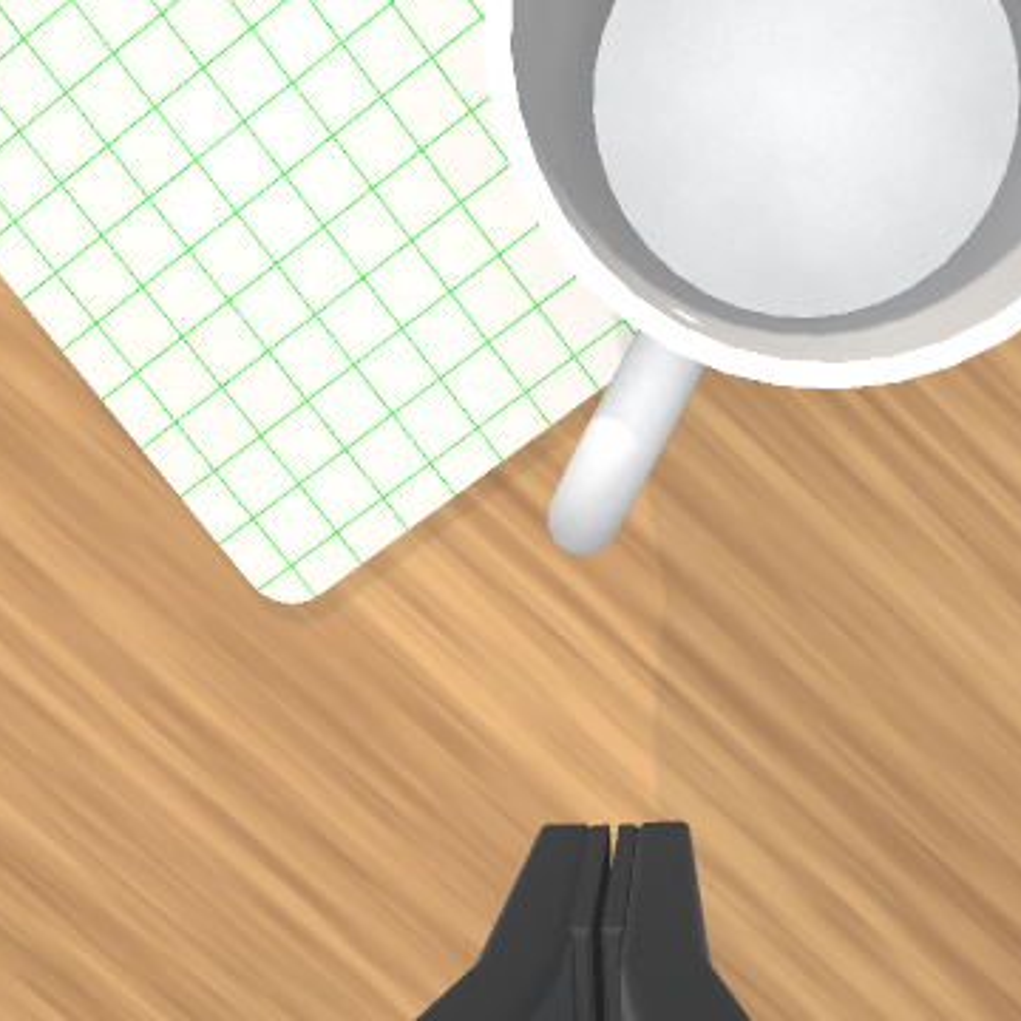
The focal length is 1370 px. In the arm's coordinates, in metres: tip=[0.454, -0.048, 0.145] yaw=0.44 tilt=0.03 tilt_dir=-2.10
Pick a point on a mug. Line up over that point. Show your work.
Mug: at (818, 185)
Where the gripper would land: (685, 576)
Gap right in the picture ~ 0.025 m
Gap up in the picture ~ 0.071 m
Picture right, in the arm's axes = (cos(yaw), sin(yaw)) = (cos(0.44), sin(0.44)) = (0.905, 0.426)
Picture up, in the arm's axes = (-sin(yaw), cos(yaw)) = (-0.426, 0.905)
Move = gap right * picture right + gap up * picture up = 0.025 * (0.905, 0.426) + 0.071 * (-0.426, 0.905) = (-0.008, 0.075) m
Goal = tip + move = (0.454, -0.048) + (-0.008, 0.075) = (0.446, 0.027) m
Length of the move = sqrt((-0.008)**2 + 0.075**2) = 0.075 m
Lined up already (within 0.02 m)? 0.075 >= 0.02, so no
